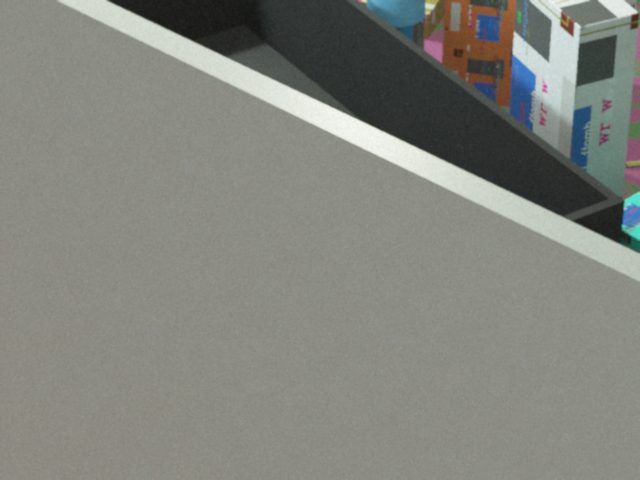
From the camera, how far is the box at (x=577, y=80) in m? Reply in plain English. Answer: Measured from the camera, the box at (x=577, y=80) is 2.00 m away.
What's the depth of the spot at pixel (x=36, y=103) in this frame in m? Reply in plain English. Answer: The spot at pixel (x=36, y=103) lies at roughly 1.49 m from the camera.
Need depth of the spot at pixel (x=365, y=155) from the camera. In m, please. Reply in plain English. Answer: The picture puts the spot at pixel (x=365, y=155) at a depth of 1.29 m.
